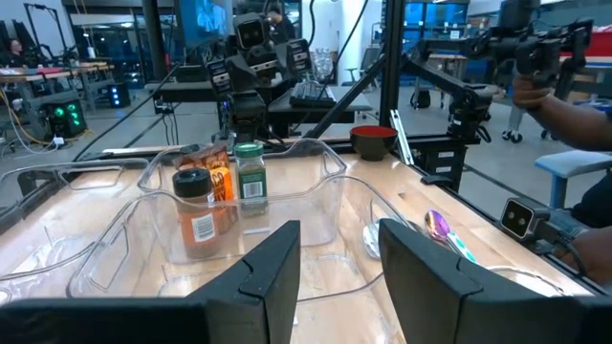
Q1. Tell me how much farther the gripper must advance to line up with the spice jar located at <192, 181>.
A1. Projected onto the approach axis, the distance from the fingertips to the spice jar located at <192, 181> comes to 9.5 inches.

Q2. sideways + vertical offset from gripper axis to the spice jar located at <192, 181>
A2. In the gripper's frame, pointing the fingers straight at the spice jar located at <192, 181> calls for a shift of 5.8 inches to the left and 3.0 inches down.

